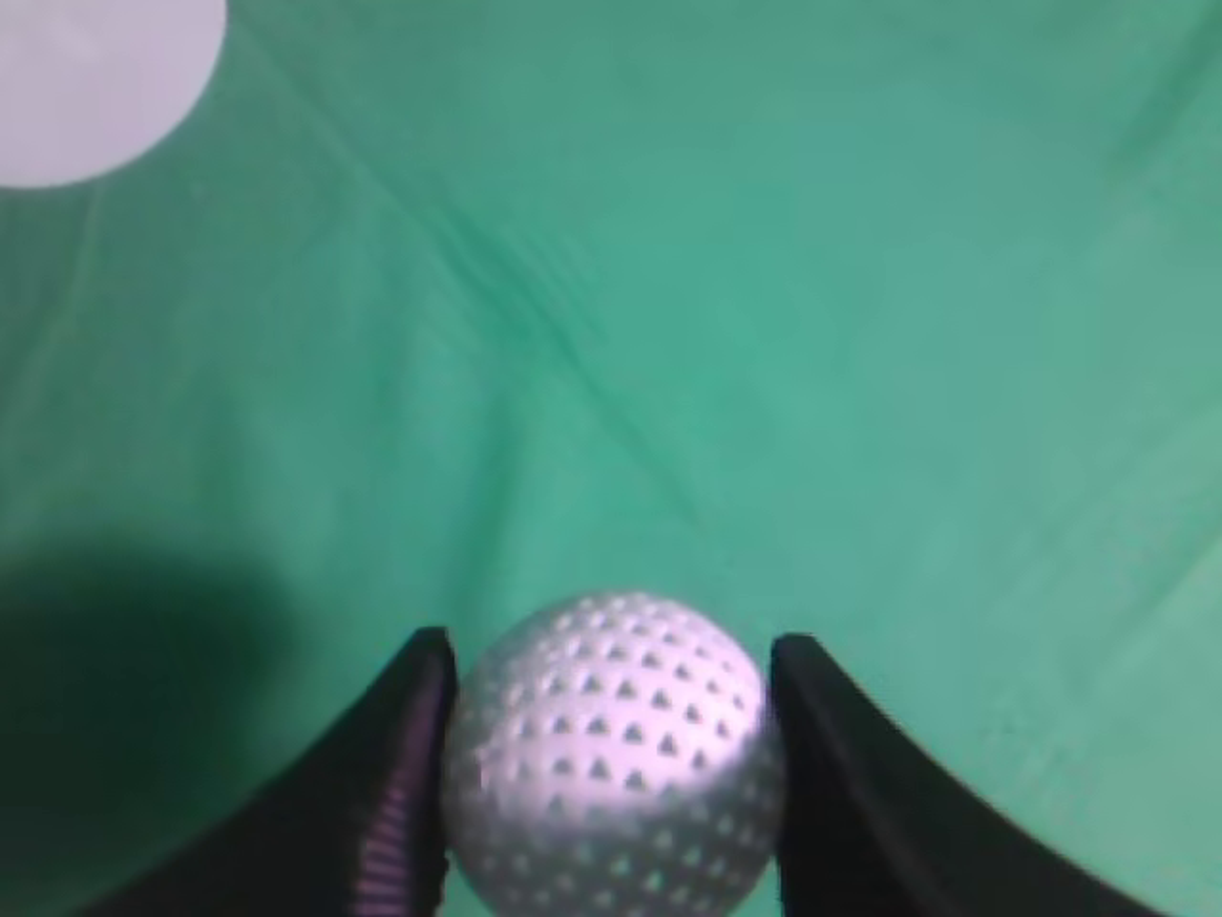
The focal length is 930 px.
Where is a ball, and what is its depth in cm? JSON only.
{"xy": [615, 751], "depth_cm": 9.2}
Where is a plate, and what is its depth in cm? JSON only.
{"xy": [86, 77], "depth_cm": 33.1}
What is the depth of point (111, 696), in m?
0.263
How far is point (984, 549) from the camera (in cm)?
25.9
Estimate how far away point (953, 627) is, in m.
0.253
